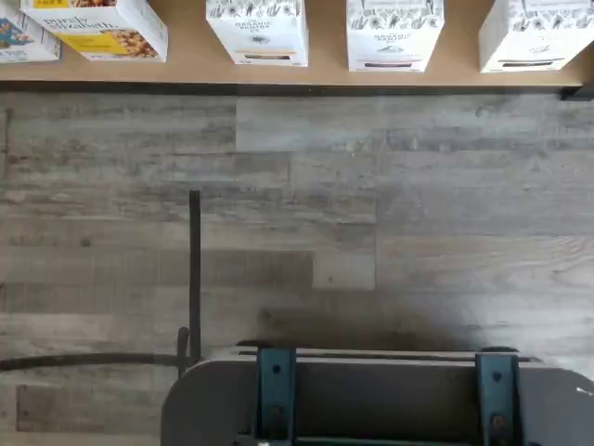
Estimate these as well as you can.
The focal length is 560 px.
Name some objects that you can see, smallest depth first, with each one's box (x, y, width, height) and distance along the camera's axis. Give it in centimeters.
- white cardboard box: [479, 0, 115, 72]; 71.6 cm
- white cardboard box: [346, 0, 99, 72]; 73.6 cm
- white cardboard box: [206, 0, 102, 67]; 76.8 cm
- white yellow granola box: [21, 0, 147, 61]; 78.9 cm
- white cardboard box: [0, 0, 60, 63]; 84.4 cm

